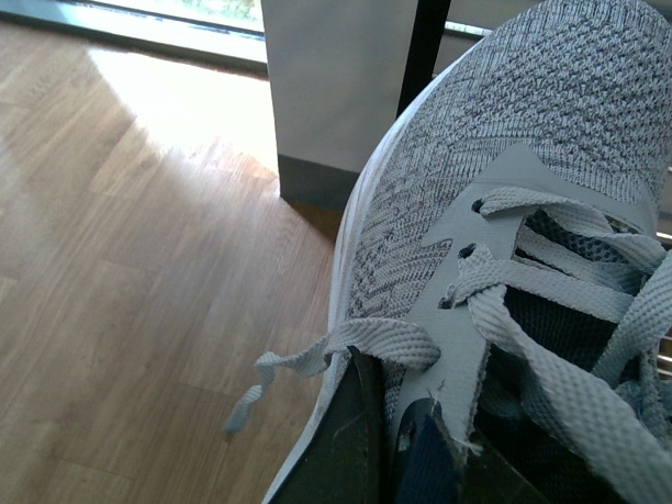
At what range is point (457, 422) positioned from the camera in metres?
0.067

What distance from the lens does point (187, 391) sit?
0.599 meters

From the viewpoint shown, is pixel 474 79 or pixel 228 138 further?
pixel 228 138

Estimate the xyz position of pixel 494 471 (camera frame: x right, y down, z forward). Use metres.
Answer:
(0.022, 0.030, 0.060)

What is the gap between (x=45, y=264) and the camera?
0.699 meters

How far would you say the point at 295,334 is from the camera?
0.646 metres

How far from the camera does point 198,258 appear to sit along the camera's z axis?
71.1cm

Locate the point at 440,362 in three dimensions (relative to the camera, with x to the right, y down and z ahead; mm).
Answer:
(18, 19, 75)

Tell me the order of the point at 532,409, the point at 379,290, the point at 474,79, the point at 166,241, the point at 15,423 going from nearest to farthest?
the point at 532,409, the point at 379,290, the point at 474,79, the point at 15,423, the point at 166,241

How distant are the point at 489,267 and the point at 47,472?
2.162 ft

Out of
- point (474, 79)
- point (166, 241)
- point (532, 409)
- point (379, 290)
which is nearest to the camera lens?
point (532, 409)

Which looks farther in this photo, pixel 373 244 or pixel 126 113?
pixel 126 113

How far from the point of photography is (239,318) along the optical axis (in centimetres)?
65.5

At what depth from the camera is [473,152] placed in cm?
12.0

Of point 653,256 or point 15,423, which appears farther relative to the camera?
point 15,423

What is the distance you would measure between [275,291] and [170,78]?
22.76 inches

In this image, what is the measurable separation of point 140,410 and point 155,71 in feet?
2.385

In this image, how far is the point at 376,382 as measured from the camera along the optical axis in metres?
0.078

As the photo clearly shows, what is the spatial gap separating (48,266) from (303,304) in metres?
0.413

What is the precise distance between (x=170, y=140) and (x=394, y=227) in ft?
2.758

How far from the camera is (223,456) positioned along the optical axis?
559 millimetres

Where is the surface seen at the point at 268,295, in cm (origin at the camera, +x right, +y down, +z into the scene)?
(-10.4, 6.8, 67.9)
